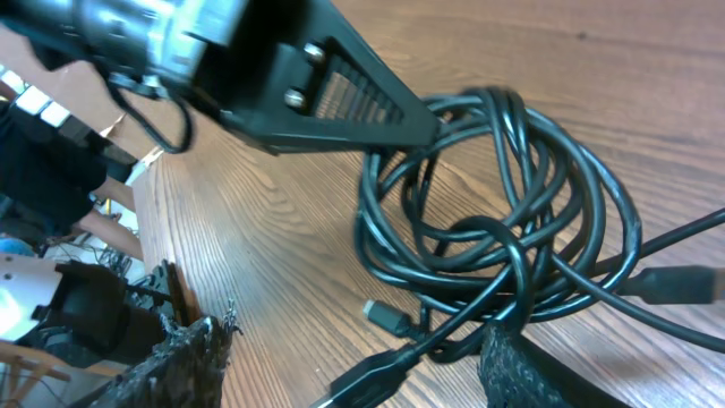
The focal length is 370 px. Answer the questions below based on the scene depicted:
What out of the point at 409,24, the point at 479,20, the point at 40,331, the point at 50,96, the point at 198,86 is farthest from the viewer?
the point at 50,96

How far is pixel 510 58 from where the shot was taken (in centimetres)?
44.6

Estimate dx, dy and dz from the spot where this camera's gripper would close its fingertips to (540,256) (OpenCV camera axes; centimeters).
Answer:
(6.9, -1.4, 4.4)

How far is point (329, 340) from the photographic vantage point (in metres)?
0.364

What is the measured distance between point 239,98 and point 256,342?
13.24 inches

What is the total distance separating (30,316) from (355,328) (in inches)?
11.45

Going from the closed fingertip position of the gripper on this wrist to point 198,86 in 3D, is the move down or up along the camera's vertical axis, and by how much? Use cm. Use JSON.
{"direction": "up", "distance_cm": 7.5}

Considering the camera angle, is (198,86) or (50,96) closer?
(198,86)

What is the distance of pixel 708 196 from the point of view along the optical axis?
0.875ft

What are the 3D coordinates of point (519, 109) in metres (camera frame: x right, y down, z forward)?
(0.067, -0.038, 0.152)

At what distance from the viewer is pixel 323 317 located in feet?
1.253

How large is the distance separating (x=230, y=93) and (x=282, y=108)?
0.021 metres

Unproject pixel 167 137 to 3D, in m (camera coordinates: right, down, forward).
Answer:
(-0.459, -0.153, 0.872)

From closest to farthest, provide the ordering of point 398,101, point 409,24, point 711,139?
point 398,101
point 711,139
point 409,24

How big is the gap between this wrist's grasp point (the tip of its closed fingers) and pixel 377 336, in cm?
26.1

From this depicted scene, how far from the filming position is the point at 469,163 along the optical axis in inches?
15.48

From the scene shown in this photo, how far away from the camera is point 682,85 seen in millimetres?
321

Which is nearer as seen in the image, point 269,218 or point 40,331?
point 40,331

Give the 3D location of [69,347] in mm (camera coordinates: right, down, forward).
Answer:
(-279, 140, 351)

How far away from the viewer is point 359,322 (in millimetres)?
357

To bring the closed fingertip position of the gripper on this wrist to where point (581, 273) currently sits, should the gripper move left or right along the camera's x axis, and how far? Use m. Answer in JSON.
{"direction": "right", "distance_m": 0.082}

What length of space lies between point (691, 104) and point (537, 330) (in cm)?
23.3

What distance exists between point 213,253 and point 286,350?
226 mm

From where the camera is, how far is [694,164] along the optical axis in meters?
0.282

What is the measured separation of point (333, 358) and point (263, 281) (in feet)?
0.496

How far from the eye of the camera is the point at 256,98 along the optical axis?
146 millimetres
